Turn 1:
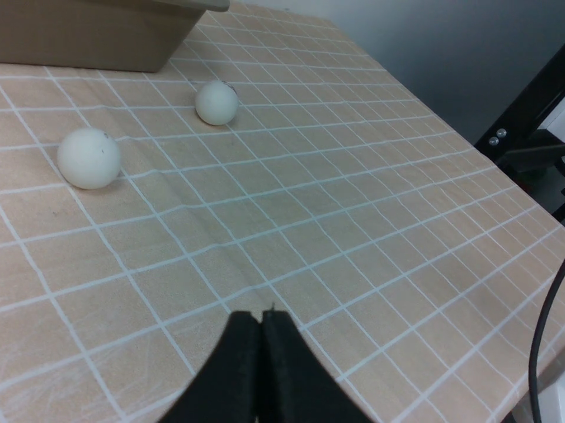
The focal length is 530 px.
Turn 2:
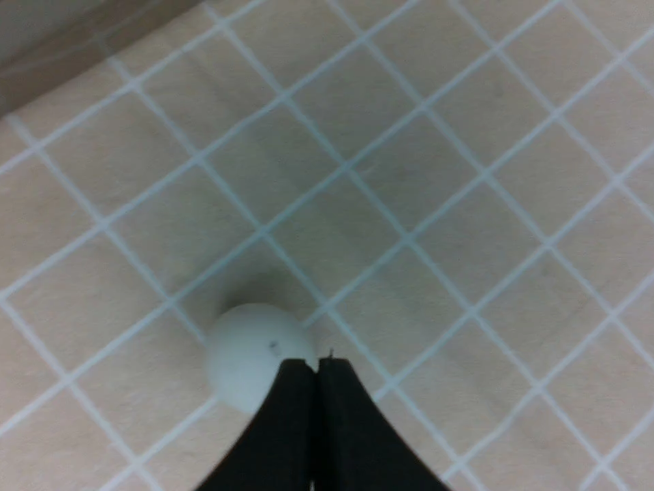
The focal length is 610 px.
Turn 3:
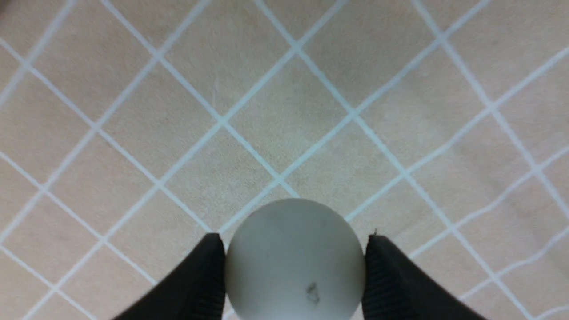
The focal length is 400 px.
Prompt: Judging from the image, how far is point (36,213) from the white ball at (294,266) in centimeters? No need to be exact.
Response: 17

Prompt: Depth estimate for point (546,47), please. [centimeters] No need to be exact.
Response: 16

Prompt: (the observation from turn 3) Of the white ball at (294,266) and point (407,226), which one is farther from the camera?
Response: point (407,226)

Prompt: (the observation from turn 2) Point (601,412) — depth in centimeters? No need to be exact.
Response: 25

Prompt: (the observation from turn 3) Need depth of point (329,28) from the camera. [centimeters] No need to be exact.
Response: 16

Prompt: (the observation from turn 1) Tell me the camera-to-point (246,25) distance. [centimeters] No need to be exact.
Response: 72

